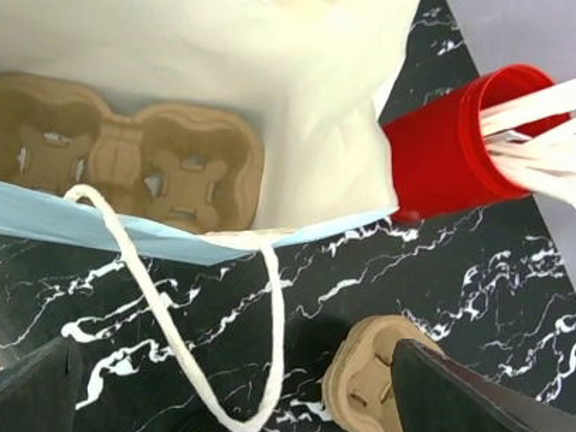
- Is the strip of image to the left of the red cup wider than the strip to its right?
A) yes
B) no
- A) yes
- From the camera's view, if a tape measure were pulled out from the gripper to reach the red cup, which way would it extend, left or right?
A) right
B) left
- A) right
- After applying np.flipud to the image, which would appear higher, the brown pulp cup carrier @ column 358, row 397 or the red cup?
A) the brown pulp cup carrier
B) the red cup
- A) the brown pulp cup carrier
